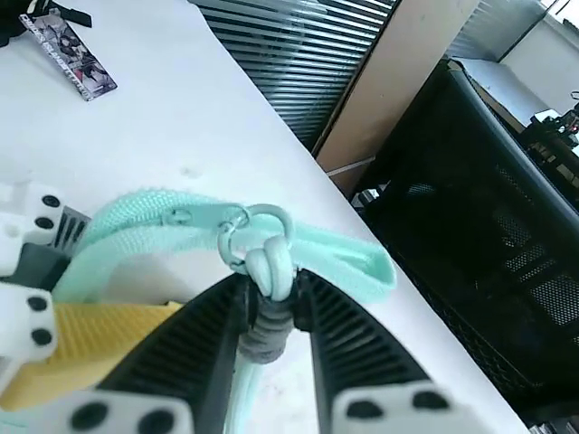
The segment joining the printed card at (69, 44) and the point at (540, 191) has a length of 54.8 cm.
Between the printed card at (69, 44) and the point at (379, 384), the more distant from the lens is the printed card at (69, 44).
Checking the point at (424, 118) against the point at (204, 257), the one with less depth is the point at (204, 257).
The point at (289, 99) sits 116.1 cm from the camera.
The photo places the point at (128, 375) at a depth of 8.5 cm.
Looking through the camera, the point at (225, 181) is about 48.3 cm away.
Measured from the camera, the point at (540, 191) is 45.6 cm away.
